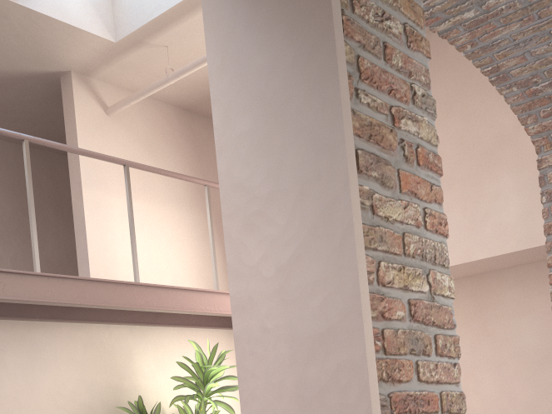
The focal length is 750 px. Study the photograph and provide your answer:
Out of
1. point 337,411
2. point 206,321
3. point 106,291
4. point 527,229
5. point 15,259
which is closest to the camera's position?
point 337,411

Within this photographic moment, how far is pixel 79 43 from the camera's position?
6.72 metres

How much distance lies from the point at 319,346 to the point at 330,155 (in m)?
0.42

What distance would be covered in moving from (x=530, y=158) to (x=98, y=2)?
12.1 feet

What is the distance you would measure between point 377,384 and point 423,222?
50 cm

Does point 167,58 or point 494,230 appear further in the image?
point 167,58

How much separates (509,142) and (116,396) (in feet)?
12.7

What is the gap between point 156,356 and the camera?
22.4ft

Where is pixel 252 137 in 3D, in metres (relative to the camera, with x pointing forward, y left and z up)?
(1.90, 0.05, 0.16)

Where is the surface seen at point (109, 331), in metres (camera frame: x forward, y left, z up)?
(6.50, 1.44, -1.06)

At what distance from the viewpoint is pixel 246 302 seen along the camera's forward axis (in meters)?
1.84

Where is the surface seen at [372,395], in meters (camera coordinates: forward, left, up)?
(1.57, -0.21, -0.39)

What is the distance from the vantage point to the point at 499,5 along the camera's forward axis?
2999 millimetres

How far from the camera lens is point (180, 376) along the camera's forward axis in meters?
6.96

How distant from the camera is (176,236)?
7558mm

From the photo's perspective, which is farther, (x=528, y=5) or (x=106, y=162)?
(x=106, y=162)

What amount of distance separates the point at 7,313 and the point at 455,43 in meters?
4.05

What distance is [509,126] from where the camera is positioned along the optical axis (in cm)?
641

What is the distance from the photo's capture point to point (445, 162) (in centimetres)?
673

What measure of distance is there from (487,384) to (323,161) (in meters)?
5.65

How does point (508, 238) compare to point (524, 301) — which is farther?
point (524, 301)

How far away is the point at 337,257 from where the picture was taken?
5.51ft

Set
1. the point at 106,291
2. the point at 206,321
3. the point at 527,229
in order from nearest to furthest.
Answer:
the point at 106,291 → the point at 527,229 → the point at 206,321
